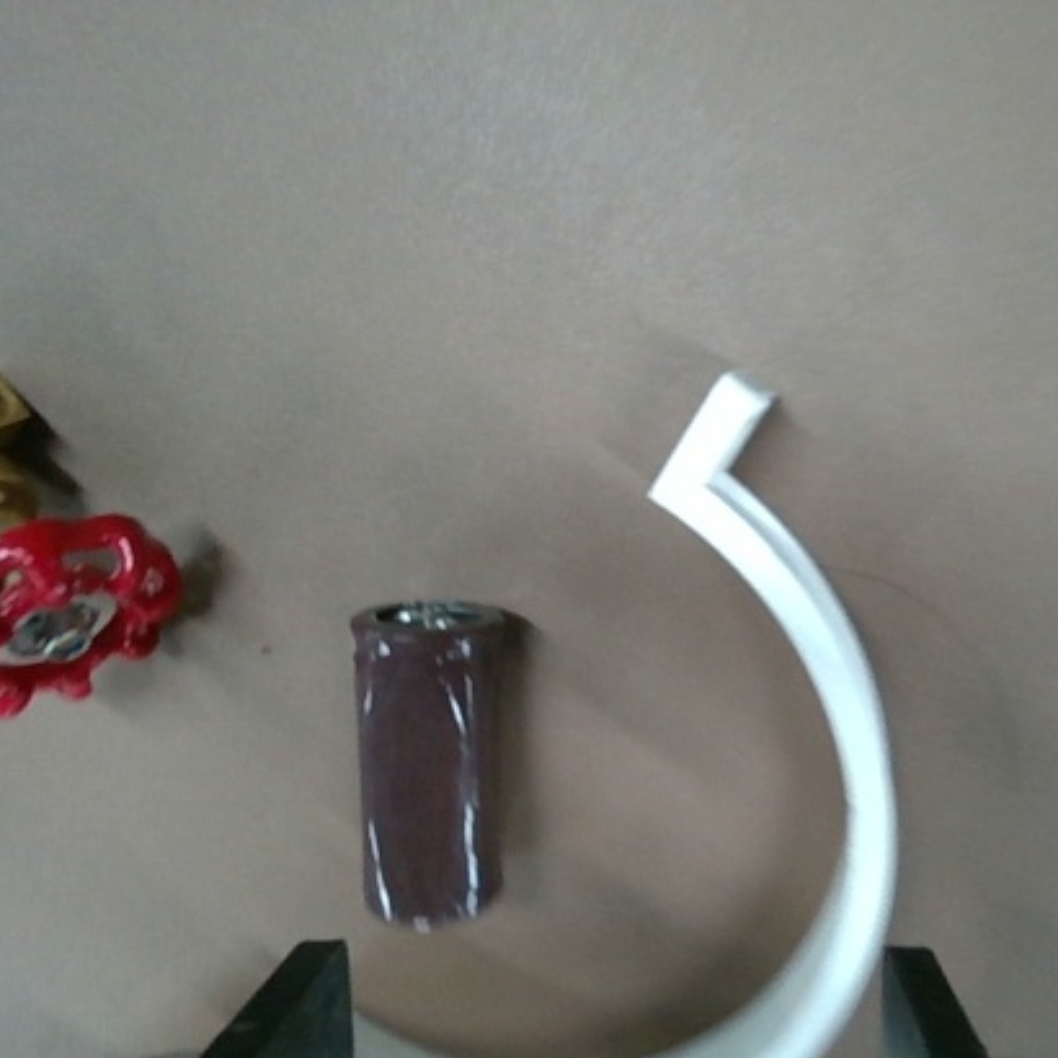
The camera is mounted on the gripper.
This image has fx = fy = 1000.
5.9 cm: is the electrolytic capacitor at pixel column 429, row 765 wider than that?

no

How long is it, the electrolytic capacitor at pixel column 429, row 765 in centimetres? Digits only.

6.5

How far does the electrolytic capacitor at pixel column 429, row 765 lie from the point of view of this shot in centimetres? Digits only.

19.6

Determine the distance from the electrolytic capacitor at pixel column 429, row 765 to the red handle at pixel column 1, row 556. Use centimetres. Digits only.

8.5

